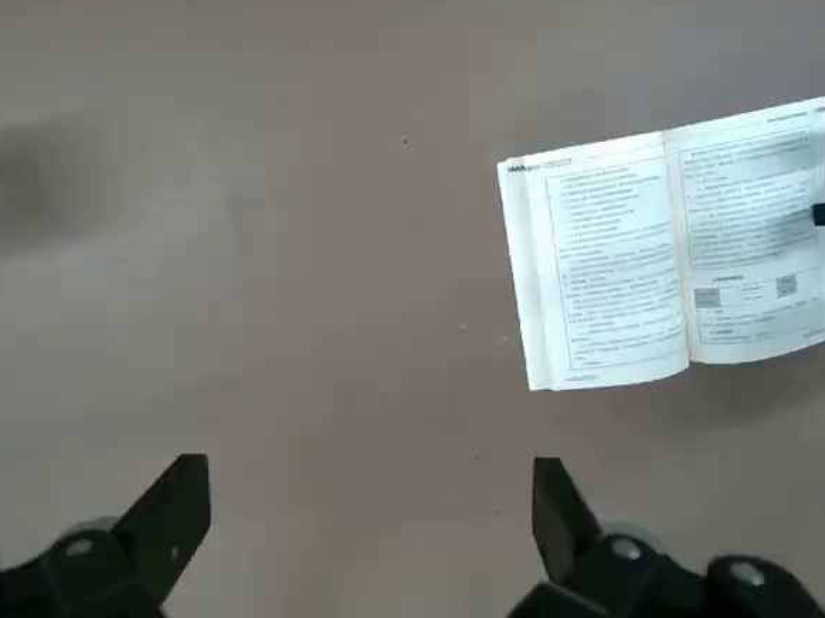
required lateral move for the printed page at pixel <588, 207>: right
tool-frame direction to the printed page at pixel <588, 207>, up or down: up
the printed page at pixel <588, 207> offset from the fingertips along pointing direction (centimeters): 37.3
